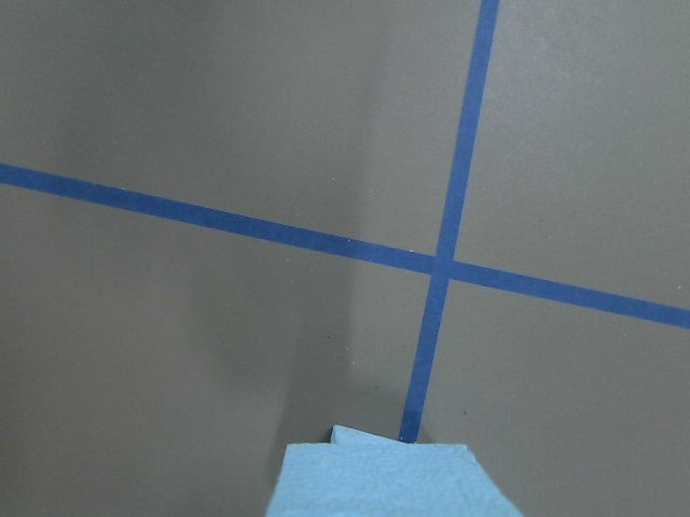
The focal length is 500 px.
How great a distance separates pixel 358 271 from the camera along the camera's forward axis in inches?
10.51

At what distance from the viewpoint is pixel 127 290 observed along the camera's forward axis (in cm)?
26.0

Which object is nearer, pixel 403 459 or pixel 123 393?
pixel 403 459

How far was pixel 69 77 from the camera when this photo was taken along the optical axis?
0.855 feet

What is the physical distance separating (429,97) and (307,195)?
8.5 cm

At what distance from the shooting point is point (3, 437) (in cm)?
25.5

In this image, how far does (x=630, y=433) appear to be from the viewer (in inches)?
10.75

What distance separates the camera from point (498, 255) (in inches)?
10.67

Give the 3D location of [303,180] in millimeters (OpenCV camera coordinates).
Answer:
(-22, -43, 266)

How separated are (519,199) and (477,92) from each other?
6.3 centimetres

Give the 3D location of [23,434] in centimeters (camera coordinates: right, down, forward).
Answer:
(-16.5, 9.0, 25.6)

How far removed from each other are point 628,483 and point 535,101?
0.215m

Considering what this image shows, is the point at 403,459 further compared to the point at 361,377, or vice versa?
the point at 361,377

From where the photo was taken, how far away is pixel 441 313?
0.269m

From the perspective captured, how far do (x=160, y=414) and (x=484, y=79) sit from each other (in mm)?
248

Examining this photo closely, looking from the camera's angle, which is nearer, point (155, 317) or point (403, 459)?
point (403, 459)

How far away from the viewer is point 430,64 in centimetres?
27.1

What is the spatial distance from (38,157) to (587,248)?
0.296 metres

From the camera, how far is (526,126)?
10.74 inches

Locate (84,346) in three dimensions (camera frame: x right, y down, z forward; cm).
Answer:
(-13.5, 4.4, 25.9)

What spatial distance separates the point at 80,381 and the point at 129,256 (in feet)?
0.227
